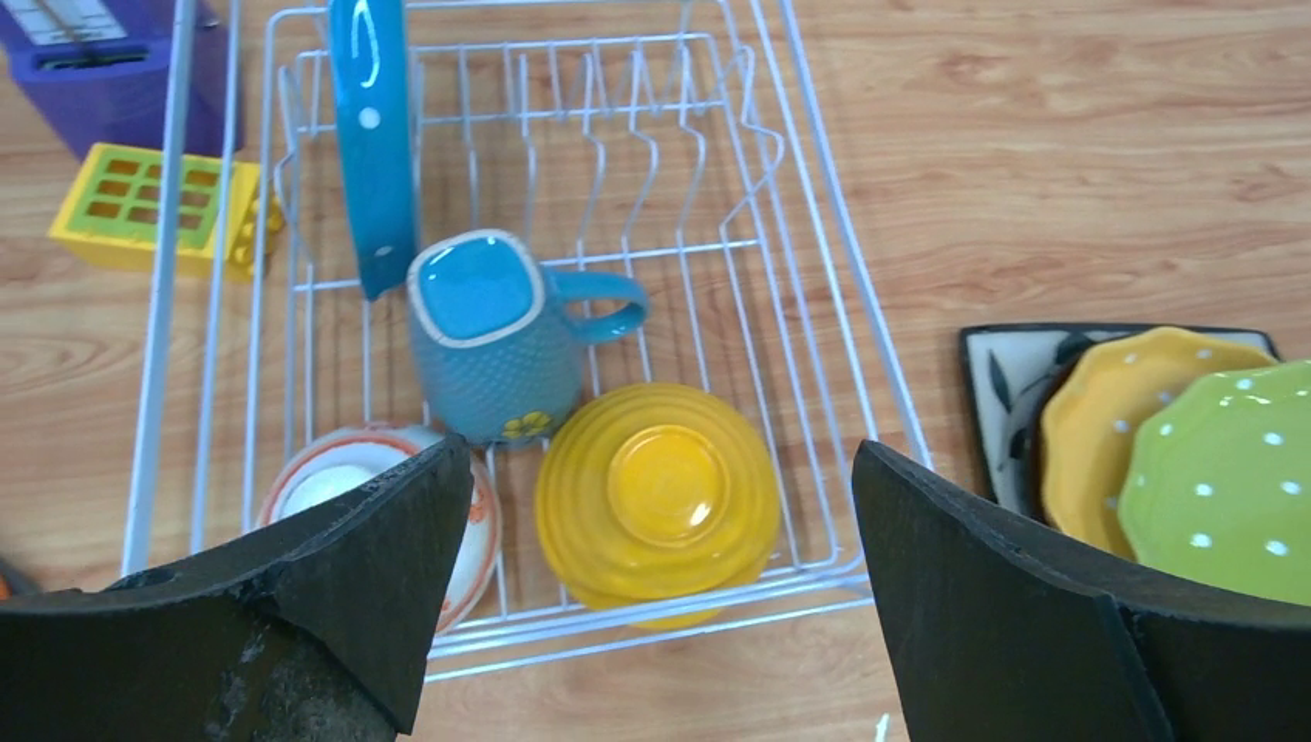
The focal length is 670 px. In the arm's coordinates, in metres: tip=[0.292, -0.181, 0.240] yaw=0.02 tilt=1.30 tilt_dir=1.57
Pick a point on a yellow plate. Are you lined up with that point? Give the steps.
Yellow plate: at (657, 483)
Where the gripper would land if lowered vertically: (631, 558)
Error right in the picture: about 0.011 m
Error up in the picture: about 0.032 m
Picture right, in the arm's axes = (cos(yaw), sin(yaw)) = (cos(0.02), sin(0.02)) = (1.000, 0.020)
Picture up, in the arm's axes = (-sin(yaw), cos(yaw)) = (-0.020, 1.000)
Move = error right * picture right + error up * picture up = 0.011 * (1.000, 0.020) + 0.032 * (-0.020, 1.000) = (0.010, 0.032) m
New position = tip + move = (0.292, -0.181) + (0.010, 0.032) = (0.302, -0.149) m
Distance to move = sqrt(0.010^2 + 0.032^2) = 0.034 m
Lined up (within 0.02 m)? 0.034 >= 0.02, so no
